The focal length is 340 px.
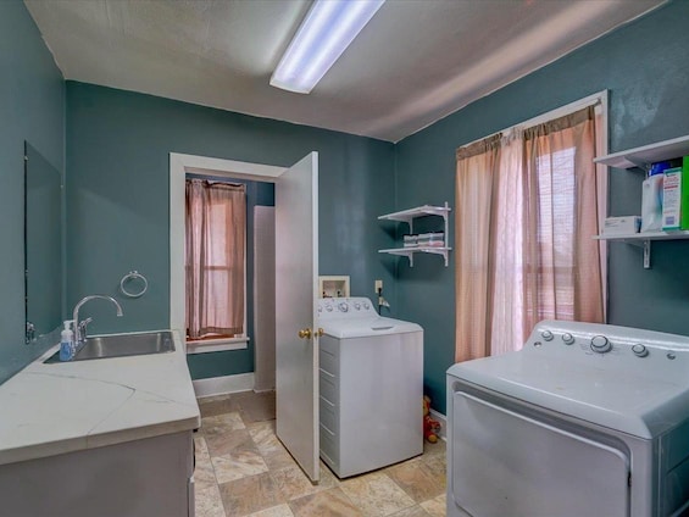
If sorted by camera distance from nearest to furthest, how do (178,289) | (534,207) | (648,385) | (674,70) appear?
(648,385)
(674,70)
(534,207)
(178,289)

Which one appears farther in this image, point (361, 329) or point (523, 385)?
point (361, 329)

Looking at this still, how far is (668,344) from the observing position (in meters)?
1.37

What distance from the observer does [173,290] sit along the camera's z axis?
7.74ft

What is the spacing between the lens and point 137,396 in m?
1.11

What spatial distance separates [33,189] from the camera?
151cm

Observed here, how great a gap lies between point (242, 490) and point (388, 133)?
2.90 metres

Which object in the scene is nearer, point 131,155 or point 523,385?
point 523,385

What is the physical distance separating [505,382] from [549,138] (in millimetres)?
1408

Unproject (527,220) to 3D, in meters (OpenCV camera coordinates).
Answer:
(1.08, -0.23, 2.05)

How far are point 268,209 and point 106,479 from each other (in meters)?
2.98

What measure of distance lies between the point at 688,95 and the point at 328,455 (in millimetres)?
2639

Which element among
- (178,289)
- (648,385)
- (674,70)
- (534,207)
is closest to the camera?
(648,385)

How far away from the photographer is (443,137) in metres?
2.73

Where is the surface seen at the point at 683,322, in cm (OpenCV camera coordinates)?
(143, 27, 149)

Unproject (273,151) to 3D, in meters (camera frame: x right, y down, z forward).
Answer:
(-0.58, -0.87, 2.74)

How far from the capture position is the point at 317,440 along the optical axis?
206cm

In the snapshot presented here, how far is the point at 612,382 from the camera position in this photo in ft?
4.25

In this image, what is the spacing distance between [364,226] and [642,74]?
6.51 ft

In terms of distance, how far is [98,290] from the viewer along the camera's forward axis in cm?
216

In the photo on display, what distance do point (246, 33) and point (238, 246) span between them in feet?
7.68

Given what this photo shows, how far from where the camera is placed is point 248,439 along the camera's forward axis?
2.57m
